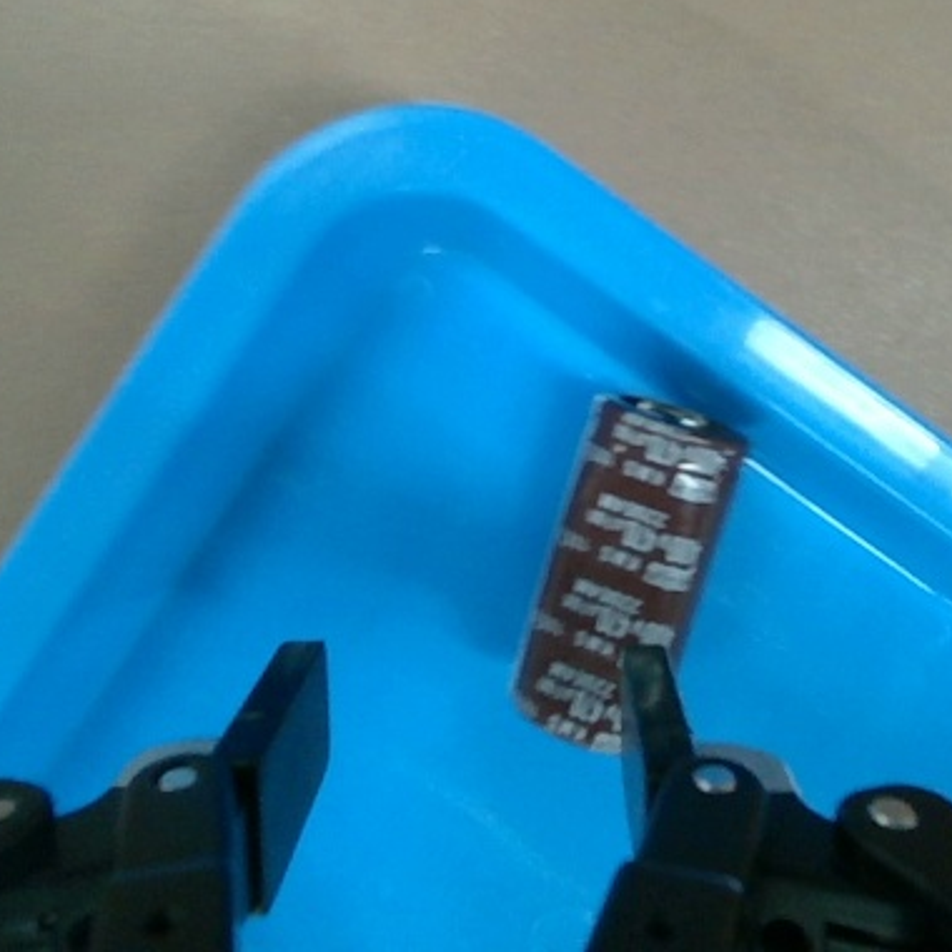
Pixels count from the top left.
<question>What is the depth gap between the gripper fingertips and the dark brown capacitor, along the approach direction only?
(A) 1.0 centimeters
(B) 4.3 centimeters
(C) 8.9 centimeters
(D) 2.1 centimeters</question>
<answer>A</answer>
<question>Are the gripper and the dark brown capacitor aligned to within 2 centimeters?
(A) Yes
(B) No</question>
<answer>B</answer>
